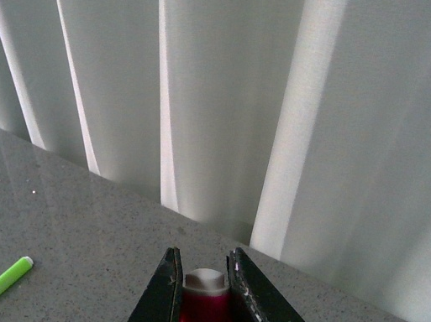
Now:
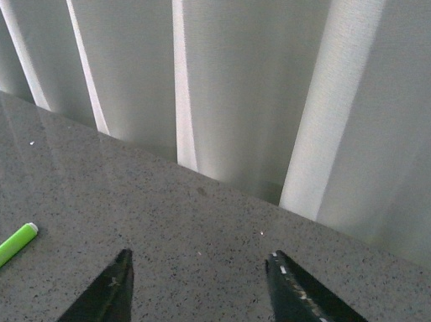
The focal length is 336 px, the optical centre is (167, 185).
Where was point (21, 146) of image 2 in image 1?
[17, 183]
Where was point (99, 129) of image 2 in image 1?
[90, 169]
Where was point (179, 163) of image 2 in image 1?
[162, 204]
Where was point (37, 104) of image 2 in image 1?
[33, 142]
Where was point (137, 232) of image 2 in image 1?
[123, 267]
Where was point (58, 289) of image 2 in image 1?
[50, 318]
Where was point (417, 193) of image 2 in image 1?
[363, 238]
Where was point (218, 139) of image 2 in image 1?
[197, 185]
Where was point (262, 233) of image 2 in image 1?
hidden
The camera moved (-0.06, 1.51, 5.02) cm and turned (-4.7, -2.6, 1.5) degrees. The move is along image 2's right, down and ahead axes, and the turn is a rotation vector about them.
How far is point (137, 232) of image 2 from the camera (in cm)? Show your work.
Same point in image 1: (123, 267)
Lens distortion: small
Without the rotation = (123, 267) rotated by (4.7, 2.6, -1.5) degrees = (141, 239)
Disparity in y = 239 − 232 = 7 px, too small to triangulate
Depth ≈ 34.8 cm
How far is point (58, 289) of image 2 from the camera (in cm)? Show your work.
Same point in image 1: (50, 318)
Lens distortion: small
Without the rotation = (50, 318) rotated by (4.7, 2.6, -1.5) degrees = (73, 288)
Disparity in x = 73 − 58 = 15 px
Pixels from centre = 73 − 167 = -94 px
Depth = (focal length × move right − pixels from centre × move ahead) ÷ disparity = (336 × (-0.06) − (-94) × 5.02) ÷ 15 = (-20.16 − (-471.88)) ÷ 15 = 451.72 ÷ 15 = 30.1 cm
